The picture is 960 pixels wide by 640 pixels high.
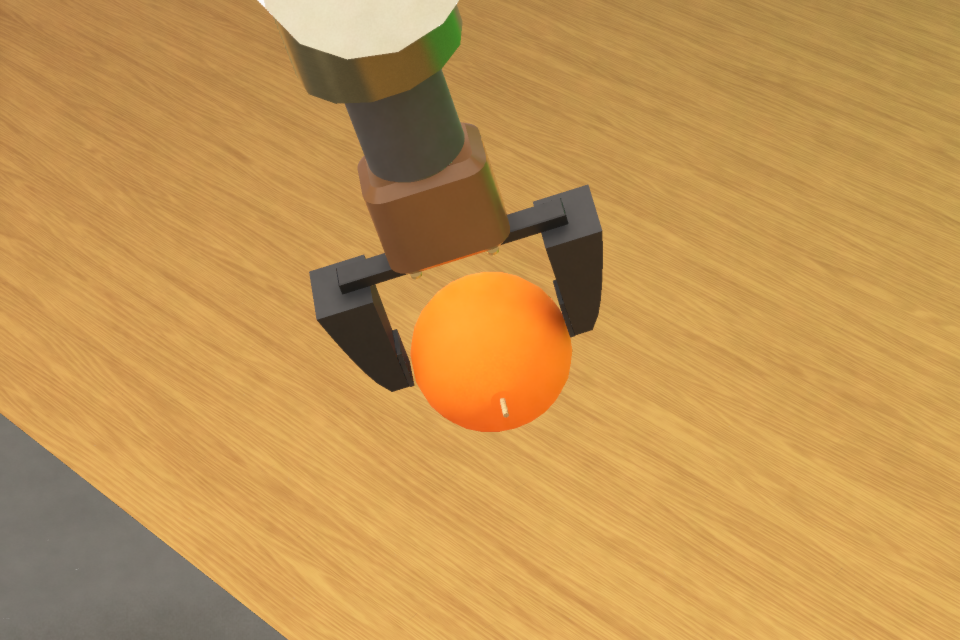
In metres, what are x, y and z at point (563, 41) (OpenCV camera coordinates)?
(0.135, -0.451, 4.229)

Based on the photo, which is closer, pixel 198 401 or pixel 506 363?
pixel 506 363

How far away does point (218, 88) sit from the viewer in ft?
13.239

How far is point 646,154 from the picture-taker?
12.490ft

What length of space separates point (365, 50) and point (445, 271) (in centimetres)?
247.0

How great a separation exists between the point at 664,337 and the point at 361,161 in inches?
86.83

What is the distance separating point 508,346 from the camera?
1125mm

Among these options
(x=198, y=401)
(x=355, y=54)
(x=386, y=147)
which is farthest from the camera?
(x=198, y=401)

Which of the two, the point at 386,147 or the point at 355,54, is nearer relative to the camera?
the point at 355,54

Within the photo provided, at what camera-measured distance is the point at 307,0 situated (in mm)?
959

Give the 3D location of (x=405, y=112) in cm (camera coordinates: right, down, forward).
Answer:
(-3.0, -8.3, 104.0)

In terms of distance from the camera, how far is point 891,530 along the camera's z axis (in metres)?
2.858

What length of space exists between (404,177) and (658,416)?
6.727 feet

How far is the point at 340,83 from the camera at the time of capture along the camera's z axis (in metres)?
1.016

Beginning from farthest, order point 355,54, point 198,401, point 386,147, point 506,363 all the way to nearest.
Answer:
point 198,401 → point 506,363 → point 386,147 → point 355,54

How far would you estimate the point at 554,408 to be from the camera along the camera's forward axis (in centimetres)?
310.7

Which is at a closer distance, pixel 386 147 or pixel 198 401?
pixel 386 147

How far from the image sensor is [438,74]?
1047 millimetres

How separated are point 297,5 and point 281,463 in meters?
2.052

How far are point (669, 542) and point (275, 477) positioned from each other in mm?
458

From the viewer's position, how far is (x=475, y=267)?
11.346ft

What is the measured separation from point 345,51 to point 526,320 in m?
0.198

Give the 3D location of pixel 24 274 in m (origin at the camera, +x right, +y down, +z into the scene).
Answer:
(-0.599, -0.060, 3.433)
